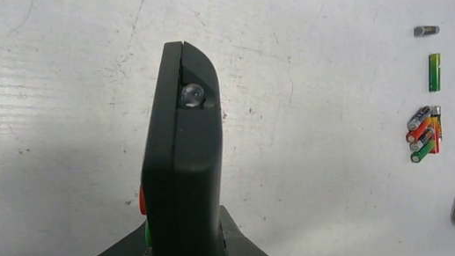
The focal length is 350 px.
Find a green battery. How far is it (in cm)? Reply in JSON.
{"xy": [436, 70], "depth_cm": 39.3}
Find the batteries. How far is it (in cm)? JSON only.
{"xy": [423, 131], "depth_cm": 38.9}
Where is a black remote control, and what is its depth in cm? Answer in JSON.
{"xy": [181, 157], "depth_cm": 5.5}
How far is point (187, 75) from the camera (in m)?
0.073
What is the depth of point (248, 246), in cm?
9.5
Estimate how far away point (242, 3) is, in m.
0.232
